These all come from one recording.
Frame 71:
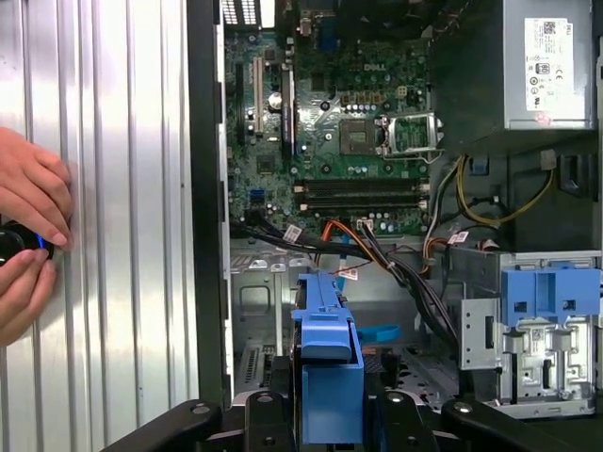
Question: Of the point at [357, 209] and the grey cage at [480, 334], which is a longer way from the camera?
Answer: That's the point at [357, 209].

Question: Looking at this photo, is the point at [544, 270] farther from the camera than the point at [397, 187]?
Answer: no

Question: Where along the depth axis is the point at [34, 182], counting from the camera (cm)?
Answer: Around 40.2 centimetres.

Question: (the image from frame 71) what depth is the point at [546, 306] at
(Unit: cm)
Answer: Its depth is about 31.3 centimetres.

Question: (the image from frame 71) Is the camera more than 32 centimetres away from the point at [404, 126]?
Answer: yes

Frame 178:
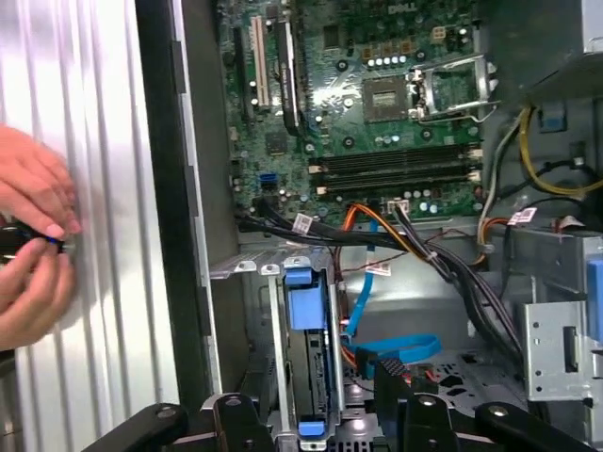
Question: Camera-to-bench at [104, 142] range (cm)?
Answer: 41.8 centimetres from the camera.

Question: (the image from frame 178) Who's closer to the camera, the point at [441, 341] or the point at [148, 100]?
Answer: The point at [148, 100] is closer to the camera.

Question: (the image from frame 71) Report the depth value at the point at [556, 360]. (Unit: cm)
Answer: The camera is 32.0 centimetres from the point at [556, 360].

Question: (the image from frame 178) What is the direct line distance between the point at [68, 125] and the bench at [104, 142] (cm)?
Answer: Best guess: 4.8 centimetres.

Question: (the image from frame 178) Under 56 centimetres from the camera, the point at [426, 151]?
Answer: yes

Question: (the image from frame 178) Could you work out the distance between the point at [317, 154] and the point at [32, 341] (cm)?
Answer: Around 37.0 centimetres, point to point.

